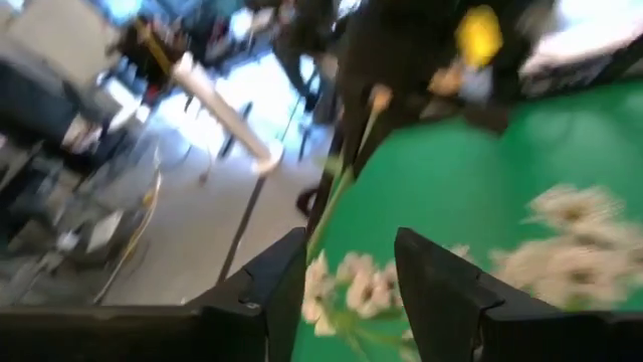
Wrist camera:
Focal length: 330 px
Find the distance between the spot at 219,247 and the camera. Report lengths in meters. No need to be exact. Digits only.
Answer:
2.3
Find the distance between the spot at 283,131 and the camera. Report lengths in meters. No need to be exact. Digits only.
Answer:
2.8
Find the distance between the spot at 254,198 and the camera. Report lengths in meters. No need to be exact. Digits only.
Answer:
2.4
